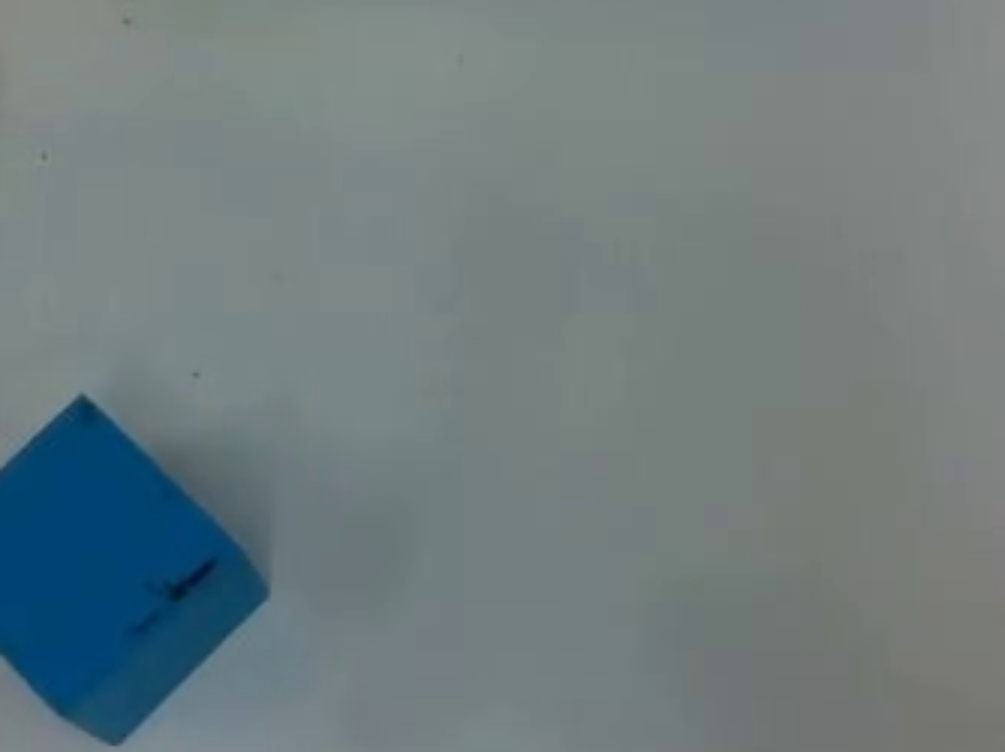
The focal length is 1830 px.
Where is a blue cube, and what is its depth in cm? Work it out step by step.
Position in the image: (85, 564)
Opposite edges: (6, 658), (176, 487)
Size in pixels = √((176 − 6)² + (658 − 487)²) = 241 px
Real size ≈ 4.8 cm
Depth = focal length × real size / size in pixels = 1830 × 4.8 / 241 = 36.4 cm
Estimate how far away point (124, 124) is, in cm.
46.5
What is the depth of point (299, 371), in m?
0.440
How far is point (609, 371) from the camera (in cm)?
43.5
